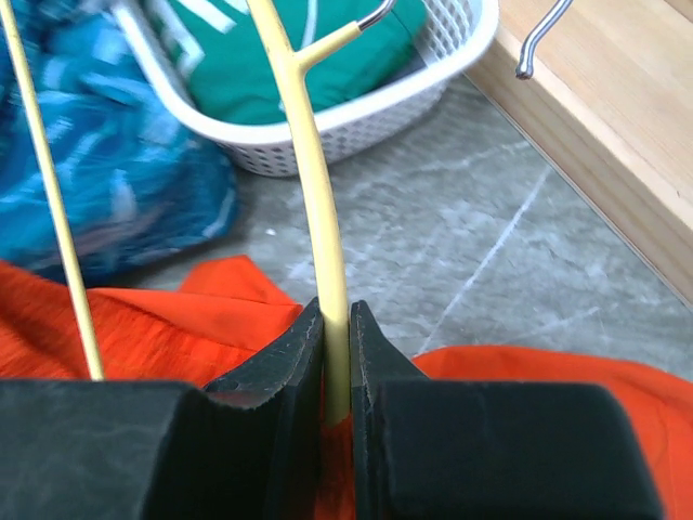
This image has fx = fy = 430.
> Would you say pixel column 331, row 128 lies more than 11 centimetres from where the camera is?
Yep
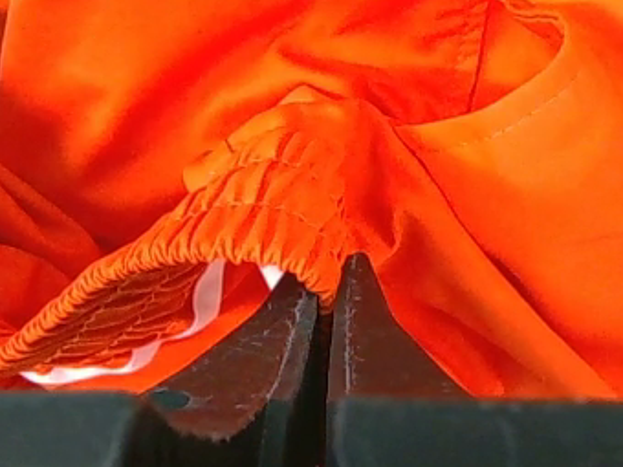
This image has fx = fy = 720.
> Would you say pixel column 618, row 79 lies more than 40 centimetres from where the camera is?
Nope
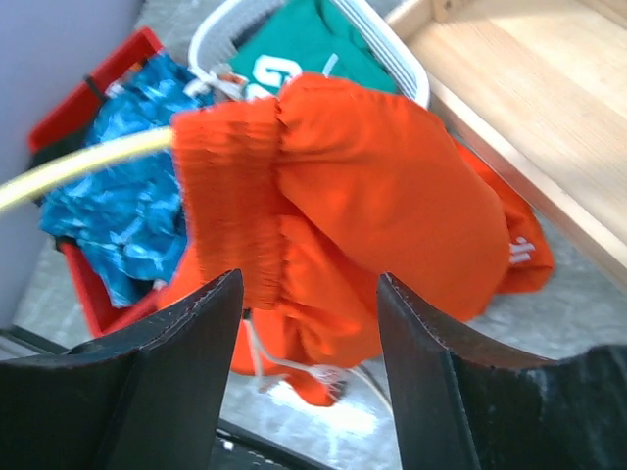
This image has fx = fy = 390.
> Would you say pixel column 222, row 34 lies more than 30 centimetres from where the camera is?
Yep
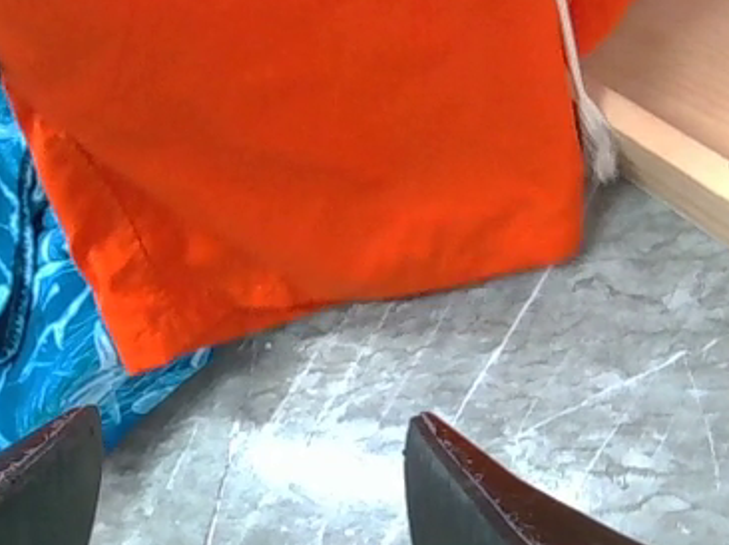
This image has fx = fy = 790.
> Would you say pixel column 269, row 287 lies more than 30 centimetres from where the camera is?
Yep
